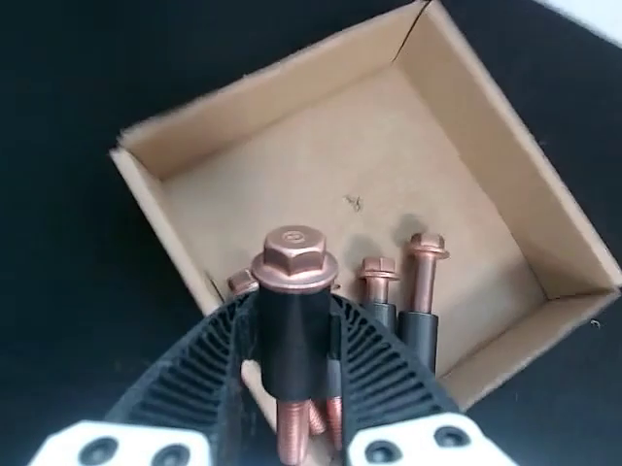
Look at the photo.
- Of the open cardboard box at column 293, row 87 and the black sleeve at column 293, row 325, is the latter farther from the camera? Write 1 for yes and 0 for no.
- 0
- What distance is the point at column 475, row 21 from the camera at? Use cm.
- 27.6 cm.
- How much distance separates the camera from the point at column 22, row 108? Use cm.
- 23.4 cm.
